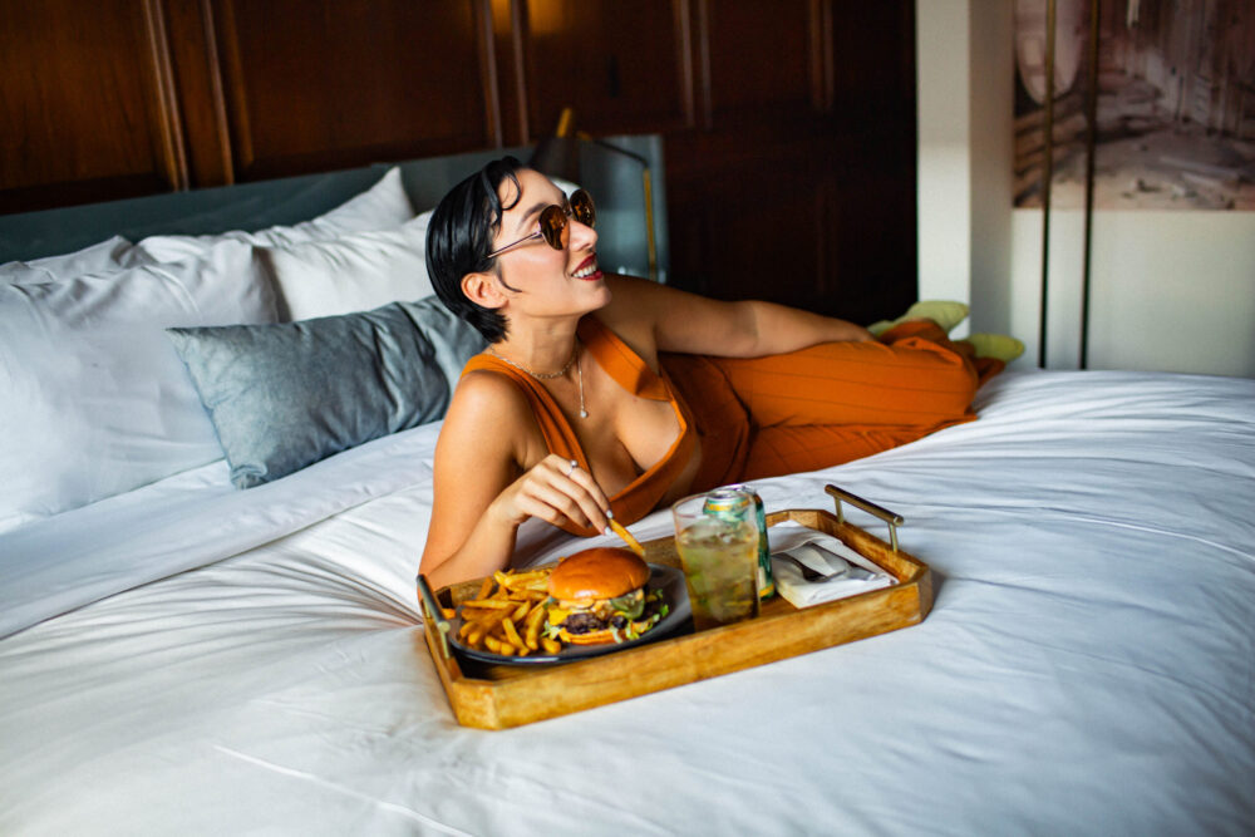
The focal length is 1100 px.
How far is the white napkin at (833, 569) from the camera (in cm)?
123.7
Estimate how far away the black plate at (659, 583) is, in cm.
114.8
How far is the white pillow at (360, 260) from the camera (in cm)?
246.3
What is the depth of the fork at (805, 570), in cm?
123.3
